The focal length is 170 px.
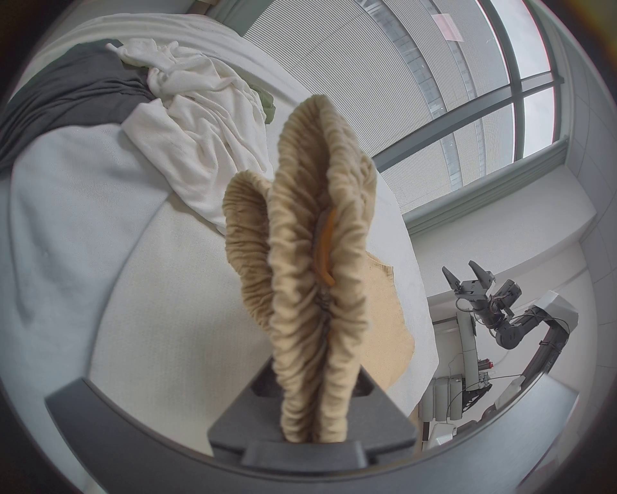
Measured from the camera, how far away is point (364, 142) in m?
1.168

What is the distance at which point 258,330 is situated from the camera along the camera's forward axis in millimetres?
138

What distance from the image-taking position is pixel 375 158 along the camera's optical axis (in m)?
1.275

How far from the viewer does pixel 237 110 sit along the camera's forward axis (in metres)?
0.135

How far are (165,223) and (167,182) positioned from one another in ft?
0.115

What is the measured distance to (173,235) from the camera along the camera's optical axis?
11.3cm

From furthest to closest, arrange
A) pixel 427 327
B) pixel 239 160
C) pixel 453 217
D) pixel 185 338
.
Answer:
1. pixel 453 217
2. pixel 427 327
3. pixel 239 160
4. pixel 185 338

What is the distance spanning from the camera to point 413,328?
46.5 cm

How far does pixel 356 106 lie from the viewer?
0.930 meters

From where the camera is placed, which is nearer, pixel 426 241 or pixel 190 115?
pixel 190 115

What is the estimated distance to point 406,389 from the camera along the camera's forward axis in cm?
30.7

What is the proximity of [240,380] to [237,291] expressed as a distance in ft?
0.251

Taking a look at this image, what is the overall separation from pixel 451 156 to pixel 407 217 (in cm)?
76.0

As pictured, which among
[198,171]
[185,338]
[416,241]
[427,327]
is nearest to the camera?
[185,338]

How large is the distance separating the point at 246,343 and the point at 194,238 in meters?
0.101

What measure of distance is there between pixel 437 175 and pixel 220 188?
1.831 metres

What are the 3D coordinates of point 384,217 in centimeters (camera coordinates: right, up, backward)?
(32.2, 12.8, -66.1)

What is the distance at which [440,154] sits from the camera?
1.082 metres

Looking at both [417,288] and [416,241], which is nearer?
[417,288]

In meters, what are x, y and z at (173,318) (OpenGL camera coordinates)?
(-0.097, -0.051, -0.093)

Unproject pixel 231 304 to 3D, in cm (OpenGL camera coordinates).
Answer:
(-6.6, -4.8, -13.1)
